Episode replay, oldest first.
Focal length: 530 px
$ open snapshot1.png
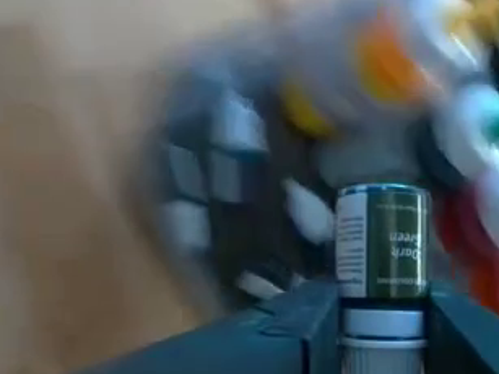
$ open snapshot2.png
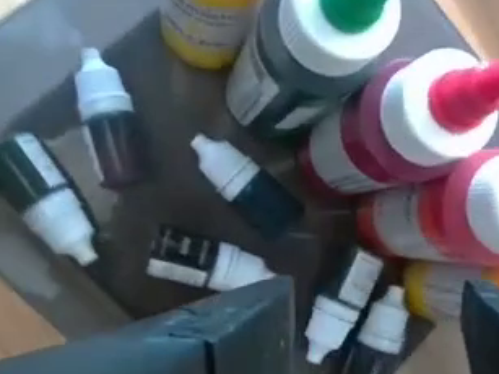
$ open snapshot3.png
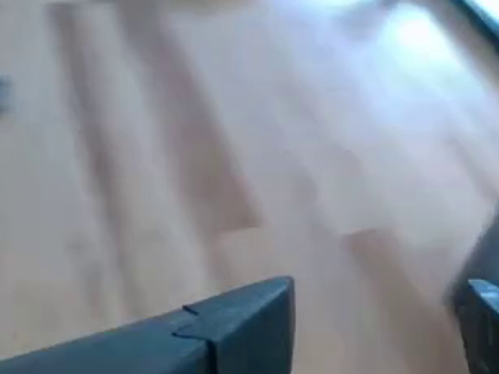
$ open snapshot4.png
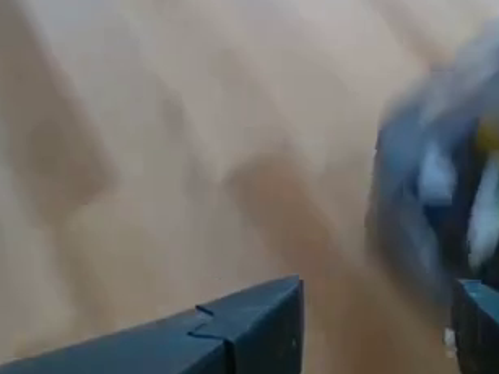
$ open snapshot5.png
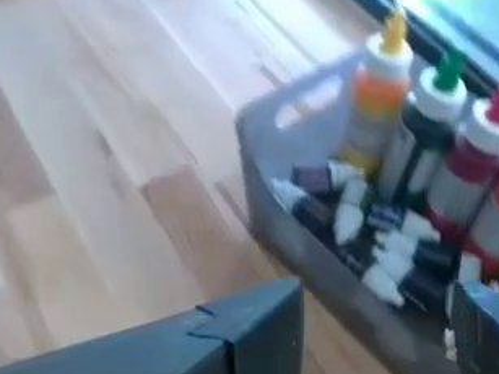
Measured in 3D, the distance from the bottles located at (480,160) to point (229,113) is 19.5cm.
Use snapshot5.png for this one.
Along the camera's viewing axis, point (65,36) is 45.2cm out.
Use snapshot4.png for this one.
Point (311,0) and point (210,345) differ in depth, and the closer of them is point (210,345).
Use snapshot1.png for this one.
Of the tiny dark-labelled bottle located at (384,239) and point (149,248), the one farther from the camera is point (149,248).
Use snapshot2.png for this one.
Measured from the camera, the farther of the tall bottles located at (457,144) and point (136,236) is point (136,236).
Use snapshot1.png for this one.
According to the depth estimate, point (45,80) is 21.4cm from the camera.
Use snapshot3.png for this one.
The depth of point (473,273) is 30.4cm.
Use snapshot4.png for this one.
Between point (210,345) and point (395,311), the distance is 19.4cm.
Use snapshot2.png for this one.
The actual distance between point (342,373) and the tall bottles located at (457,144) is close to 12.3cm.
